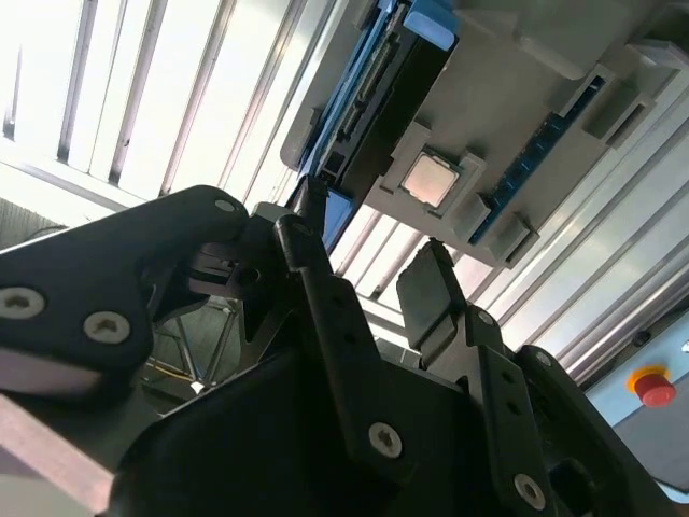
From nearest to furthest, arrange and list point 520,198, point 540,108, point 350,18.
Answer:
point 350,18
point 540,108
point 520,198

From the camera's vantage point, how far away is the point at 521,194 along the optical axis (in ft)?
1.071

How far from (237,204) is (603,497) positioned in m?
0.103

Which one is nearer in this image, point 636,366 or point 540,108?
point 540,108

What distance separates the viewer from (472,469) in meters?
0.075

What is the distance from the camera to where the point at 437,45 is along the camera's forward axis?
0.448ft

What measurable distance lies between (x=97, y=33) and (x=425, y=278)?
28.9cm

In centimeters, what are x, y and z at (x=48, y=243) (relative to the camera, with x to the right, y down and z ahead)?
(-5.0, -0.2, 7.2)

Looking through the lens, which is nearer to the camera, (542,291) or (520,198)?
(520,198)

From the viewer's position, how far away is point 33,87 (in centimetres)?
30.5

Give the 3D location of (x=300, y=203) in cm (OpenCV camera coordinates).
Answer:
(-1.3, -1.7, 13.8)

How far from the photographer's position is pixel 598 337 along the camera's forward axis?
41.1cm

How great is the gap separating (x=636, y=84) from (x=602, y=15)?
0.178 meters

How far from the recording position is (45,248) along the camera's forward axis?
0.071 meters

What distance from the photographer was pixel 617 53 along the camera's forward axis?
0.273 m

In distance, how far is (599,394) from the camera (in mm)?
407

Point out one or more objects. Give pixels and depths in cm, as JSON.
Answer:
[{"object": "red button", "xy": [651, 386], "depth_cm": 37.3}, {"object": "disk", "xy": [377, 97], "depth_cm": 15.3}]

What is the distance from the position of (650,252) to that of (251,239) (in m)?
0.382
